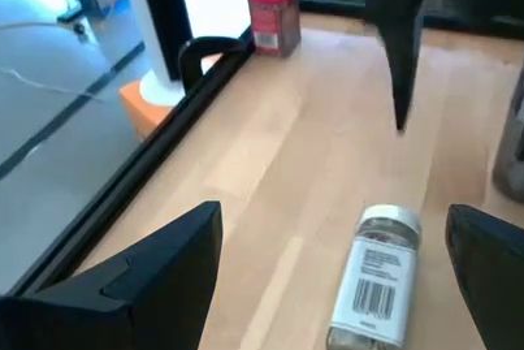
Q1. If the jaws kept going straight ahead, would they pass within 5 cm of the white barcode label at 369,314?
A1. no

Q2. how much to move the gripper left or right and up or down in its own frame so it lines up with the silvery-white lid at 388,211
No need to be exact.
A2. right by 2 in, then down by 3 in

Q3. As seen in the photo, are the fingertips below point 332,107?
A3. yes

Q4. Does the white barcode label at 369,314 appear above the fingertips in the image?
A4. no

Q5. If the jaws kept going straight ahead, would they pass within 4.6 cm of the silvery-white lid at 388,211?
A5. no

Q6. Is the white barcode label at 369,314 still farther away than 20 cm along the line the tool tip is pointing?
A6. no

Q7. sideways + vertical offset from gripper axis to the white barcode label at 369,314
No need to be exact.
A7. right by 2 in, then down by 5 in

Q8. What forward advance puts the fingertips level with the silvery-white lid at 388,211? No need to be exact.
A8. around 7 in

